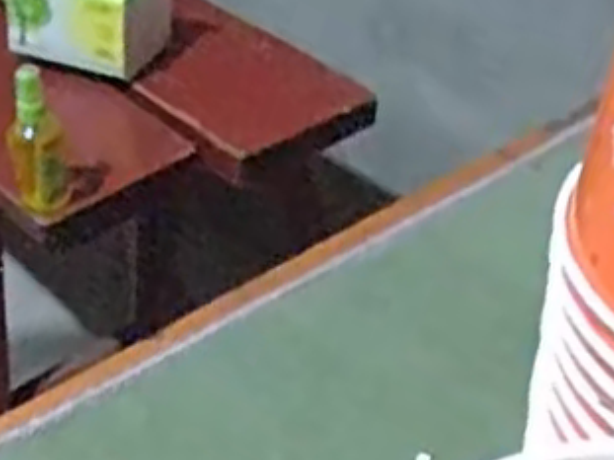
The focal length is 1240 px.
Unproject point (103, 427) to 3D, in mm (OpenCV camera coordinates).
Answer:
(-85, 83, 523)

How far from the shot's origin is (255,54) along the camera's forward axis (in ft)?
3.894

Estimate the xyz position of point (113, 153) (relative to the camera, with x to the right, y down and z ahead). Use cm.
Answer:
(-17.5, -6.9, 111.6)

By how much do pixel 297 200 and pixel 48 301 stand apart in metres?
0.368

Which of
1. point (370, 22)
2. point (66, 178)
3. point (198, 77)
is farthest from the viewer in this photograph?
point (370, 22)

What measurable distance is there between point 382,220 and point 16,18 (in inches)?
23.99

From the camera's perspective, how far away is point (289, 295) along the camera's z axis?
1.939 ft

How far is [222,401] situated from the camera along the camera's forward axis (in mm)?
535

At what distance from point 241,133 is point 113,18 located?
0.166 metres

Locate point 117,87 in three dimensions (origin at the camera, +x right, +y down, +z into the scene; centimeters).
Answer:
(-17.4, -13.0, 112.6)

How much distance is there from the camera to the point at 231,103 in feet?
3.646

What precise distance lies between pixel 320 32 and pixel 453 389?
930 millimetres

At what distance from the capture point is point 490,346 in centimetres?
57.1

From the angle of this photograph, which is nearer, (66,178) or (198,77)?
(66,178)

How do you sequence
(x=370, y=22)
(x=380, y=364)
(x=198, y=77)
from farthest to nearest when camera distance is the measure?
(x=370, y=22), (x=198, y=77), (x=380, y=364)

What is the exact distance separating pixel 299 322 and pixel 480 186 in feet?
0.447

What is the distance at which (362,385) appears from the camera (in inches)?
21.57

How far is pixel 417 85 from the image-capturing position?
4.373ft

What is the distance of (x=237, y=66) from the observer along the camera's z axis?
1165mm

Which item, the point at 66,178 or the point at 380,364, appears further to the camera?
the point at 66,178

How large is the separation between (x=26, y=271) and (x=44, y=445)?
83.4 cm

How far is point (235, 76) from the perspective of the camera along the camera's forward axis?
115.2 centimetres
